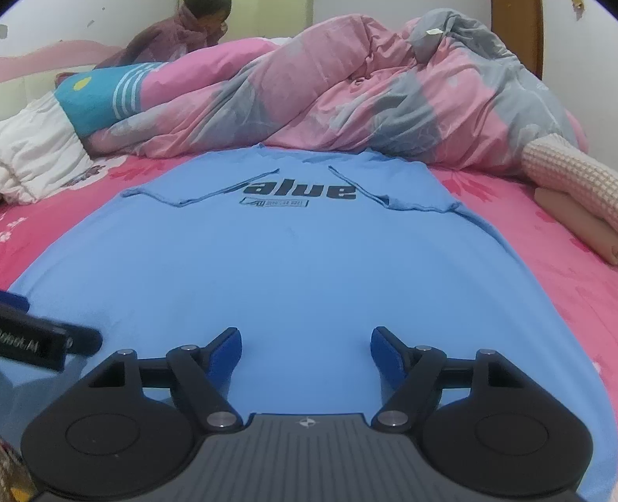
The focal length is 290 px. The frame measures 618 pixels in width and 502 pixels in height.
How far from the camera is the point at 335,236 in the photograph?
250 mm

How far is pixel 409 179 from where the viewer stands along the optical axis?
400mm

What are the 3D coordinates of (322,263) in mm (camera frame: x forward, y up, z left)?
(215, -9, -10)

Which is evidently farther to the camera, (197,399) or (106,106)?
(106,106)

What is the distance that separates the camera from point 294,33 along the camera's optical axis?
5.550 feet

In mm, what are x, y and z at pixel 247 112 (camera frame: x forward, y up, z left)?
(513, 266, 117)

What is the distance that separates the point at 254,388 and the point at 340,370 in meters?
0.04

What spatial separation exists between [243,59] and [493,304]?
0.70 m

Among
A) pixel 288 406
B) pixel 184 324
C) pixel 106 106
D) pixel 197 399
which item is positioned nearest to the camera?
pixel 197 399

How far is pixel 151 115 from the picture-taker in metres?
0.53

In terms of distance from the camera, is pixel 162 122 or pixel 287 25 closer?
pixel 162 122

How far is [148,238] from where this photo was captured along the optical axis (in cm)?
24.9

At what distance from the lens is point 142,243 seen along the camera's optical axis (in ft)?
0.79

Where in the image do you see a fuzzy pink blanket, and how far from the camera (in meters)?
(553,278), 0.206 meters

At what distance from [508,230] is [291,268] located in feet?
0.89

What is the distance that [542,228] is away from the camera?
1.045 feet

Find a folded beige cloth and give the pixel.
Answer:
(576,227)

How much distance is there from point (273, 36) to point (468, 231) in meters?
2.13

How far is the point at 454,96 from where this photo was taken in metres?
0.45
